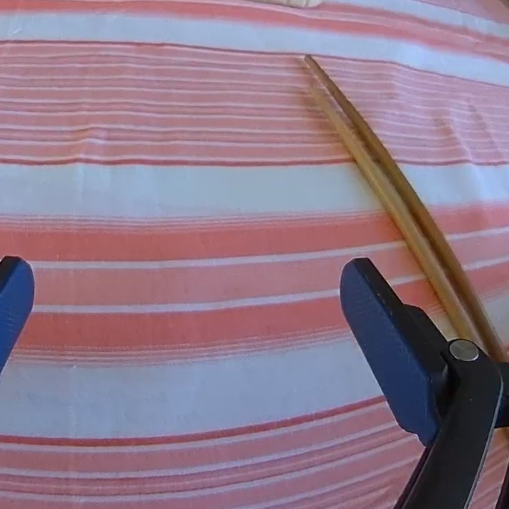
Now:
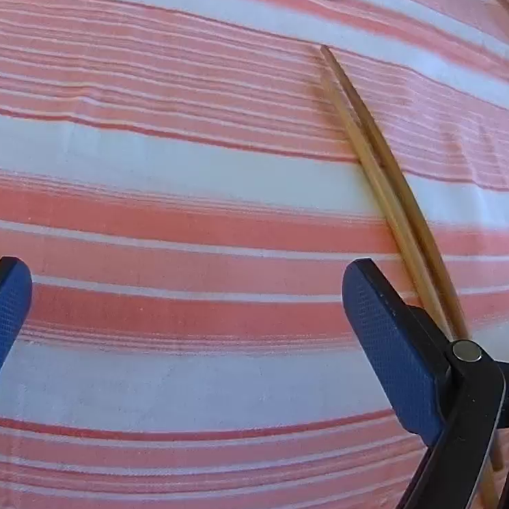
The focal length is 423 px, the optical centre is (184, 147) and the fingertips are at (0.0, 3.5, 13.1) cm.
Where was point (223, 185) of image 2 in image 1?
[229, 202]
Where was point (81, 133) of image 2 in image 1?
[93, 172]
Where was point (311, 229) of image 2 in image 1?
[315, 231]
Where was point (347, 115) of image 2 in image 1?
[337, 118]
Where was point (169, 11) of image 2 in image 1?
[158, 45]
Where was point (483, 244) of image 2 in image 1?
[486, 218]
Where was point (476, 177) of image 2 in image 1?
[471, 156]
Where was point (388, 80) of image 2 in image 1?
[373, 77]
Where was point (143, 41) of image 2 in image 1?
[138, 77]
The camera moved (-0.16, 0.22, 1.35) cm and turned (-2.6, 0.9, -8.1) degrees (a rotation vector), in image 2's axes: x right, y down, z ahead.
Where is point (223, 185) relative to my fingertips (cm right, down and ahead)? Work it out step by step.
In image 1: (229, 202)
Lens distortion: small
With the camera's turn undone = (229, 202) rotated by (2.6, -0.9, 8.1) degrees = (215, 188)
Parallax in x = 215 - 223 = -8 px, too small to triangulate
Estimated depth ≈ 15.6 cm
Right of the camera = (x - centre x) · depth / focal length = (223 - 184) · 15.6 / 423 = 1.4 cm
Down from the camera = (y - centre y) · depth / focal length = (185 - 147) · 15.6 / 423 = 1.4 cm
From the fingertips = (right, down, depth) - fingertips = (1.4, 1.4, 15.6) - (0.0, 3.5, 13.1) = (1.4, -2.1, 2.5) cm
Would closing now pinch that exact spot? no
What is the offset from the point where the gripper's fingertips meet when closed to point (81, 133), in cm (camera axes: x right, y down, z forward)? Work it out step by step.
In image 1: (93, 172)
Lens distortion: small
With the camera's turn undone = (93, 172) rotated by (2.6, -0.9, 8.1) degrees = (85, 139)
Parallax in y = 139 - 133 = 6 px, too small to triangulate
Estimated depth ≈ 15.4 cm
Right of the camera = (x - centre x) · depth / focal length = (81 - 184) · 15.4 / 423 = -3.7 cm
Down from the camera = (y - centre y) · depth / focal length = (133 - 147) · 15.4 / 423 = -0.5 cm
From the fingertips = (right, down, depth) - fingertips = (-3.7, -0.5, 15.4) - (0.0, 3.5, 13.1) = (-3.7, -4.0, 2.3) cm
Would closing now pinch that exact spot? no
